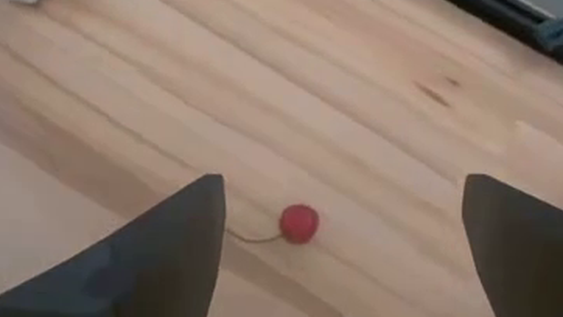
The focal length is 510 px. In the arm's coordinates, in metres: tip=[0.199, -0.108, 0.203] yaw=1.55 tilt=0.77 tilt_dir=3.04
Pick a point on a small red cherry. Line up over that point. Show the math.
Small red cherry: at (299, 224)
Spot straight below the gripper: (292, 274)
Offset right in the image ≈ 0.003 m
Offset up in the image ≈ 0.029 m
Image right, in the arm's axes = (cos(yaw), sin(yaw)) = (cos(1.55), sin(1.55)) = (0.021, 1.000)
Image up, in the arm's axes = (-sin(yaw), cos(yaw)) = (-1.000, 0.021)
Move = offset right * image right + offset up * image up = 0.003 * (0.021, 1.000) + 0.029 * (-1.000, 0.021) = (-0.029, 0.004) m
New position = tip + move = (0.199, -0.108) + (-0.029, 0.004) = (0.170, -0.104) m
Length of the move = sqrt((-0.029)^2 + 0.004^2) = 0.029 m
Lined up before the move (within 0.02 m)? 0.029 >= 0.02, so no
